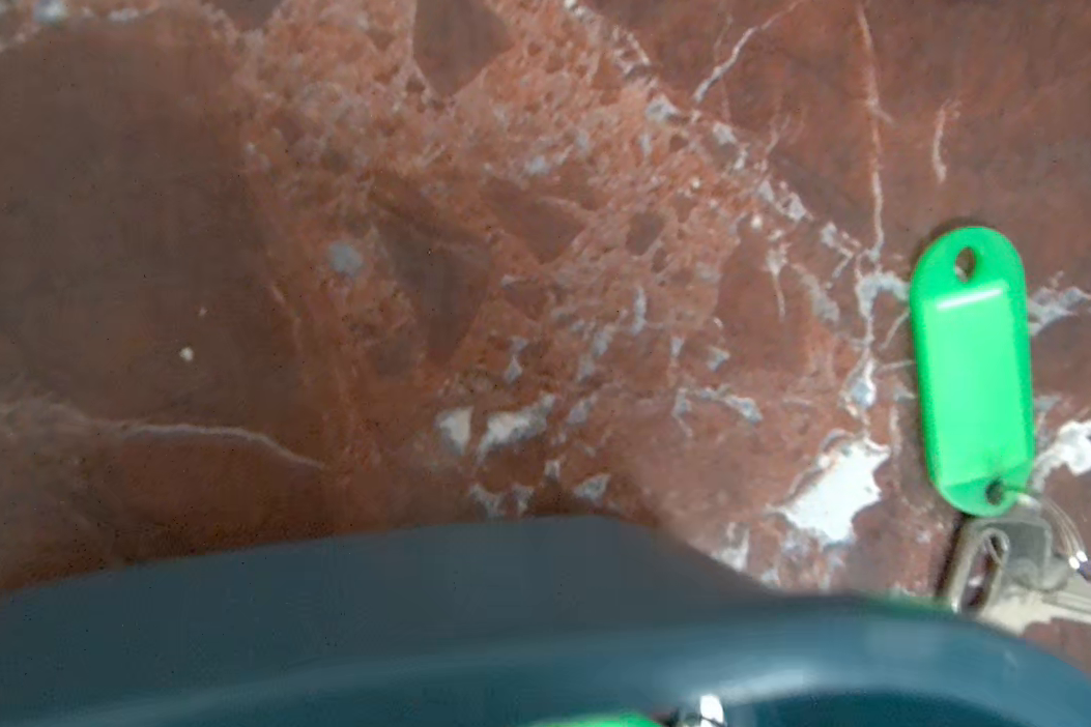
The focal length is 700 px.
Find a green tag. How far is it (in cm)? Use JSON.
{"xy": [968, 284], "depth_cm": 12.3}
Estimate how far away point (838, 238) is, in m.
0.120
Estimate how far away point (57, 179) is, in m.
0.098
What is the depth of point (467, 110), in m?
0.107
